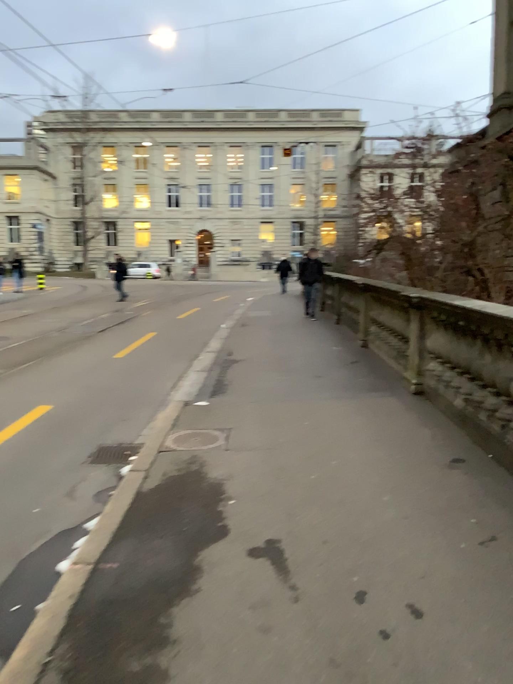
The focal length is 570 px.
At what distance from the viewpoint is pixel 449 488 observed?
3.58 meters

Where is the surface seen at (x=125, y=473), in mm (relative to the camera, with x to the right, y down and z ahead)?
(-936, 999, 4078)

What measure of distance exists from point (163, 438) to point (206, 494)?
4.14ft

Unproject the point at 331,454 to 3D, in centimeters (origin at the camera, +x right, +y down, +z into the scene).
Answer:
(57, 90, 426)

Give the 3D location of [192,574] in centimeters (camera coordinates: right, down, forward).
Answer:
(-30, 115, 271)

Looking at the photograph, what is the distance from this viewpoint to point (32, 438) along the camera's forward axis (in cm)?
492

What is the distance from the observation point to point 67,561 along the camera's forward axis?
2.95 metres

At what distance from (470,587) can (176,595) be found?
4.32ft

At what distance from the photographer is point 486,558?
9.06 feet

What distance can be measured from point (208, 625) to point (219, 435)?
2.45m

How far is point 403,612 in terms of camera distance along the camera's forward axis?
93.5 inches

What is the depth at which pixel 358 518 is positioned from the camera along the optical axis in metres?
3.23

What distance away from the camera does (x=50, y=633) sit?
2.32 metres

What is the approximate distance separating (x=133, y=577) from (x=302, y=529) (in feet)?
3.11

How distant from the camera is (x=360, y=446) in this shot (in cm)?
441

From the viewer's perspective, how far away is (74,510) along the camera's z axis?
360 centimetres
